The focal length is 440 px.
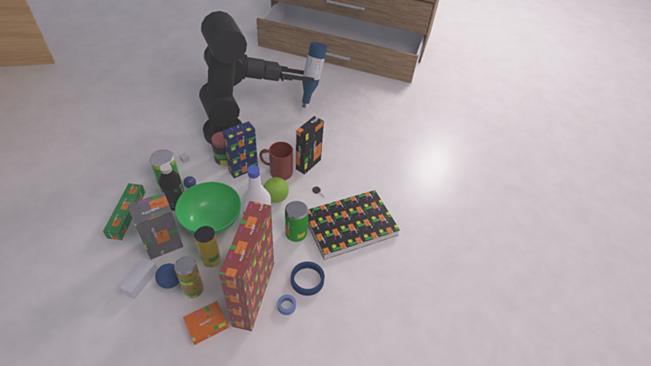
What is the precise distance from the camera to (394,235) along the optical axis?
1346mm

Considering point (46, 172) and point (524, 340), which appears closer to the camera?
point (524, 340)

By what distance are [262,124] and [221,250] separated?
1.823ft

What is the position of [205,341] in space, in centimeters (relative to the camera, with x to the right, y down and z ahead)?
(-29.9, 39.7, 110.4)

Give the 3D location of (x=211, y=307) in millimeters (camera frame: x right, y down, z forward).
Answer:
(-293, 321, 1135)

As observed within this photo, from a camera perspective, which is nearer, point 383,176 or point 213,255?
point 213,255

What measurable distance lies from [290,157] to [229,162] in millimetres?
202

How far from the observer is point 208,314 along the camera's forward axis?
112.3 centimetres

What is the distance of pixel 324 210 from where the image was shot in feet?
4.46

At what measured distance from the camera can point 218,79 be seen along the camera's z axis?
1.38m

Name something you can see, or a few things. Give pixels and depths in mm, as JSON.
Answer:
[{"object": "ball", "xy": [166, 276], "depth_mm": 1146}, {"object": "mug", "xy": [280, 164], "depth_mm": 1406}, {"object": "box", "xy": [248, 266], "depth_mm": 946}, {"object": "book", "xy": [351, 224], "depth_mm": 1334}]

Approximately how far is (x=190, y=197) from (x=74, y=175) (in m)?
0.41

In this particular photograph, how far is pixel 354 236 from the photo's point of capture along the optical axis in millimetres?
1305

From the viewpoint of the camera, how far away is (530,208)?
145.5 centimetres

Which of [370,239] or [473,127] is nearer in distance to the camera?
[370,239]

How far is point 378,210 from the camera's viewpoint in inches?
54.07

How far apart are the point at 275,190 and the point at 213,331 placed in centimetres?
44.7

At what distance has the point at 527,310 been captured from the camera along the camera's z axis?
121.3 cm
